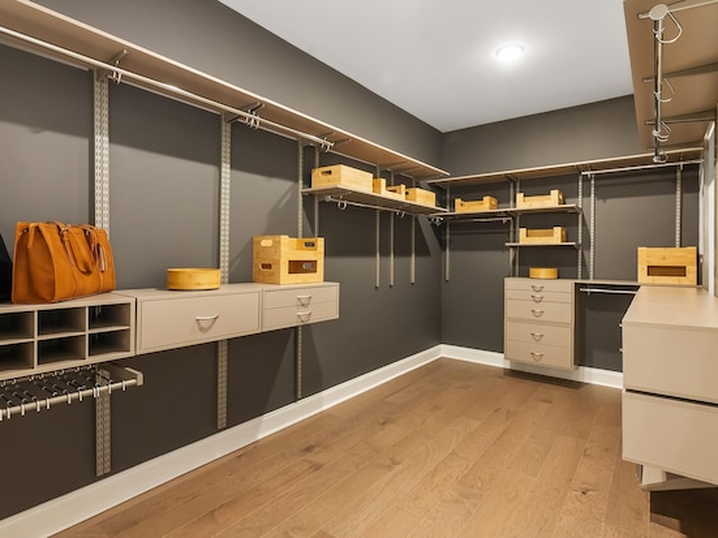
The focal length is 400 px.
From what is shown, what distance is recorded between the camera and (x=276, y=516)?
1.88 metres

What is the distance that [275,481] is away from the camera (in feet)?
7.10

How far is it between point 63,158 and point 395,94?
110 inches

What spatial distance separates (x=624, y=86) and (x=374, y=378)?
3421 millimetres

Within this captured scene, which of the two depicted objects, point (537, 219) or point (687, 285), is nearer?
point (687, 285)

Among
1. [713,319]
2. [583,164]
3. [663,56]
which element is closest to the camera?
[713,319]

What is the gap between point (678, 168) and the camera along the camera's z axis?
3382 mm

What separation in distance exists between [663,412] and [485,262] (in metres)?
3.13

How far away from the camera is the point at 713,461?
1335mm

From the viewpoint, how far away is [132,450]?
2.06 metres

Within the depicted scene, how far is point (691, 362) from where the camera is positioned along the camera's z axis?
54.2 inches

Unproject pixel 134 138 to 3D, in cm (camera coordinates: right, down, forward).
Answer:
(-113, -66, 207)

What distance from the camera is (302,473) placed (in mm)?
2244

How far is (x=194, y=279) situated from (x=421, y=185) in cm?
300

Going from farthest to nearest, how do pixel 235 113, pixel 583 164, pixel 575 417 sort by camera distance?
pixel 583 164 → pixel 575 417 → pixel 235 113

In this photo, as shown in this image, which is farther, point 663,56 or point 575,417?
point 575,417

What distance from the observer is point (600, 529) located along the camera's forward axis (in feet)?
5.77

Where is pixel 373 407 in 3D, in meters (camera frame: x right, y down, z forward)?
(0.12, 1.10, 3.22)

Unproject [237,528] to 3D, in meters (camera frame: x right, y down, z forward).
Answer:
(-0.54, 1.15, 1.80)

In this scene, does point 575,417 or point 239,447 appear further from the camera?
point 575,417

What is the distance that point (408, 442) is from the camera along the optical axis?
2615 mm

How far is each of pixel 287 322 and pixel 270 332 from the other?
47 centimetres

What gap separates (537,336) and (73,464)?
11.7 ft
